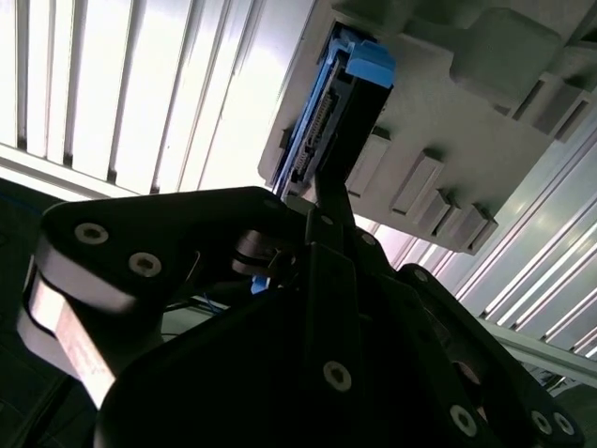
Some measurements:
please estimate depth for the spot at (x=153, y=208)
About 9.4 centimeters.
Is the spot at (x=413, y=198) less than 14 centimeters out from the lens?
No.
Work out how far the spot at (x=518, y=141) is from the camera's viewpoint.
About 28.9 centimeters.
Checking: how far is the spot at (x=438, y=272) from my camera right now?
About 36.8 centimeters.
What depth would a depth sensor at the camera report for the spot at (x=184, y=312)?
About 135.3 centimeters.
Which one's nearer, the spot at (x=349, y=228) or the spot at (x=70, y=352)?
The spot at (x=70, y=352).
